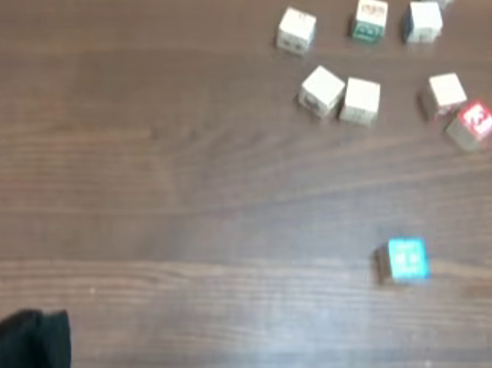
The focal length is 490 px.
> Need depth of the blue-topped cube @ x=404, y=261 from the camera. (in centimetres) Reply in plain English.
The distance between the lens and the blue-topped cube @ x=404, y=261 is 40.0 cm.
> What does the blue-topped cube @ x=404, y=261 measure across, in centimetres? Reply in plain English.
For the blue-topped cube @ x=404, y=261, the width is 3.5 cm.
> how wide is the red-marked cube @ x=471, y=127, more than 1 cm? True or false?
True.
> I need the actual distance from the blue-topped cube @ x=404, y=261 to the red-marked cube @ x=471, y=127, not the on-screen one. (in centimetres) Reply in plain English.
The segment joining the blue-topped cube @ x=404, y=261 and the red-marked cube @ x=471, y=127 has a length of 14.8 cm.
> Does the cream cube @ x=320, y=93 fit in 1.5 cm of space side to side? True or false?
False.
